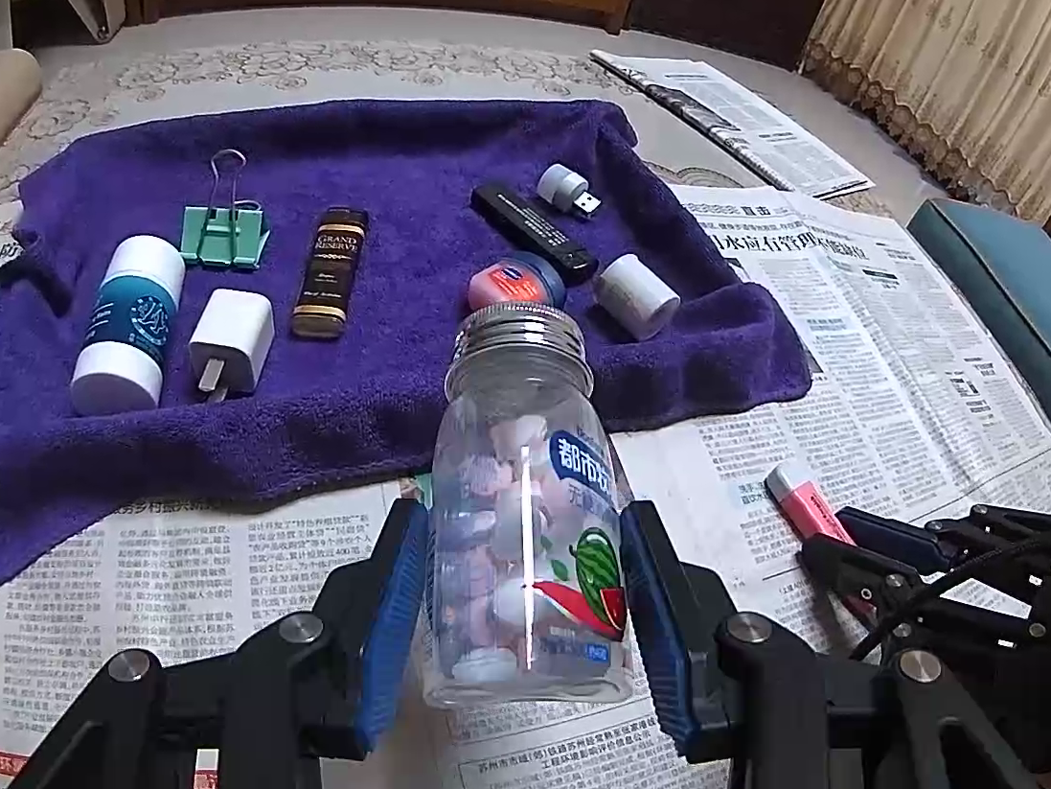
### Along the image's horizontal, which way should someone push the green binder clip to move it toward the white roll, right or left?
Right

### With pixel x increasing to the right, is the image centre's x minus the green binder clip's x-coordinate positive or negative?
Positive

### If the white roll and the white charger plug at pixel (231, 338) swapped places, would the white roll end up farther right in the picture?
No

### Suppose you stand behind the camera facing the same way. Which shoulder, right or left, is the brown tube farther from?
Right

